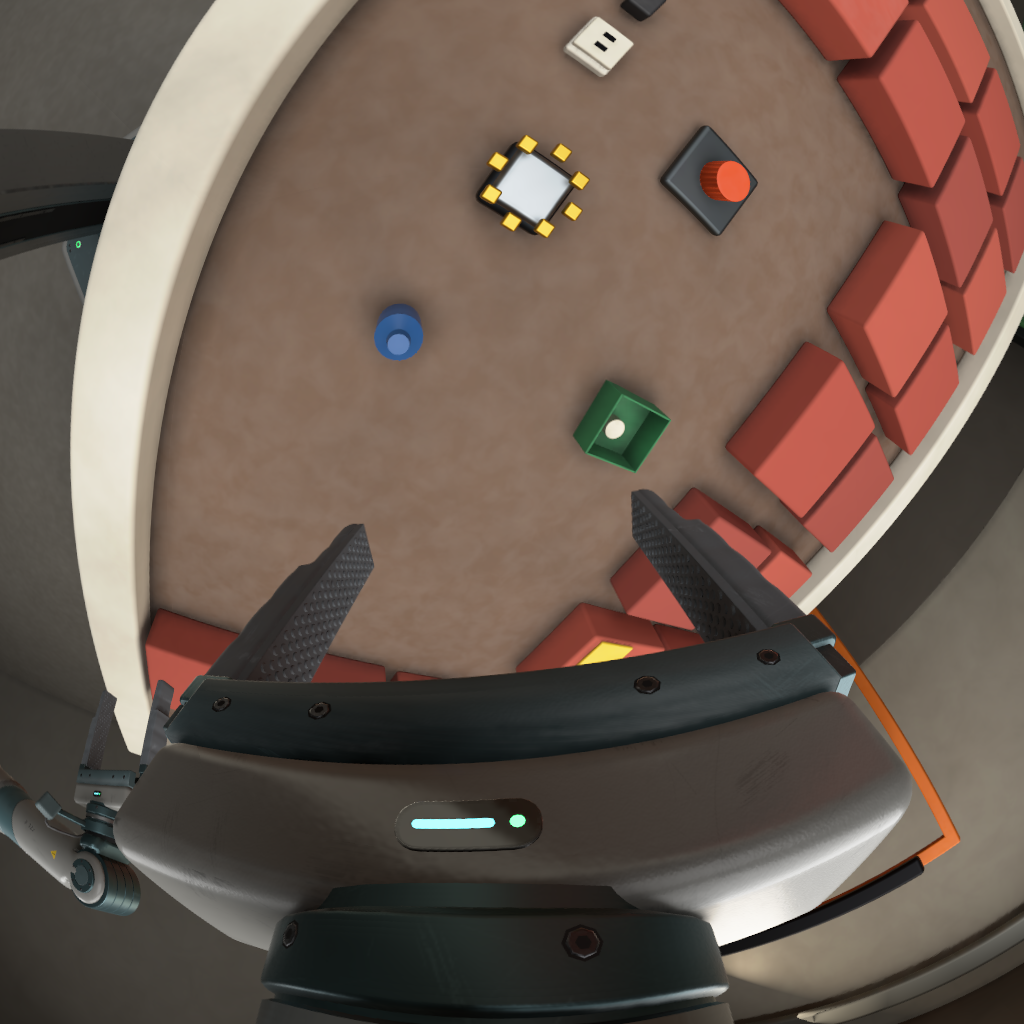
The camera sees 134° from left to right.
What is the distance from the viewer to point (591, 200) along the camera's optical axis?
0.437 meters

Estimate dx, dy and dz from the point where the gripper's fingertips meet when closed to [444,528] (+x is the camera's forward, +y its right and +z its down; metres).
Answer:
(0.495, -0.103, 0.018)

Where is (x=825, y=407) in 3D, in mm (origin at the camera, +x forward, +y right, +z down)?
(596, 530, -177)

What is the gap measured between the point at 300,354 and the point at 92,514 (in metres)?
0.394

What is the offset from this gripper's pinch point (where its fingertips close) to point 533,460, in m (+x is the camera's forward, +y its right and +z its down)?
(0.452, 0.039, -0.087)

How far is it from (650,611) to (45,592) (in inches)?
111.00

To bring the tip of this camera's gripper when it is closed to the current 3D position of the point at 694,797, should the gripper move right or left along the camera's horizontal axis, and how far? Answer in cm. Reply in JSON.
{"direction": "right", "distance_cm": 3.0}

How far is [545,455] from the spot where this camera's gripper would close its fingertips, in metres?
0.465

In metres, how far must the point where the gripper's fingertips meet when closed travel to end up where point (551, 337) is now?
0.417

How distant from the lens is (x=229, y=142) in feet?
0.807

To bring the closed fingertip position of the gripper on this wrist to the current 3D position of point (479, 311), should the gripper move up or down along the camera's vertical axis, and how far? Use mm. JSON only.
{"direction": "up", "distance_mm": 257}

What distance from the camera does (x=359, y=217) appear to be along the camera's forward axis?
39.7 cm

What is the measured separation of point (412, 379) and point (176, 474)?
391mm

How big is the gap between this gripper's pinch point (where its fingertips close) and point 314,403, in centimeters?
43.2

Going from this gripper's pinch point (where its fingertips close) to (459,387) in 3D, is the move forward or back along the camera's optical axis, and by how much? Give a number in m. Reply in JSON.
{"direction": "forward", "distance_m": 0.353}

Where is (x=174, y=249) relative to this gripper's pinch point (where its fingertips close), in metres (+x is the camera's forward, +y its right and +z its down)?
(0.081, -0.330, -0.270)

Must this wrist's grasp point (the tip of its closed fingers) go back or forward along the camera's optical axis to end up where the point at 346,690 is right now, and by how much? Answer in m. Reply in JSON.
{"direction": "back", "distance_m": 0.133}

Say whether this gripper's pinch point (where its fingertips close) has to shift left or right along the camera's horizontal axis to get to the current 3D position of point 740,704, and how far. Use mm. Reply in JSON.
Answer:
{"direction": "right", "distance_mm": 43}

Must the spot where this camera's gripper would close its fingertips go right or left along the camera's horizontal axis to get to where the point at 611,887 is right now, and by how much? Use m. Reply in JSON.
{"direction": "right", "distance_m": 0.017}

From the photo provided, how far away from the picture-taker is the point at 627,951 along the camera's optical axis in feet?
0.084
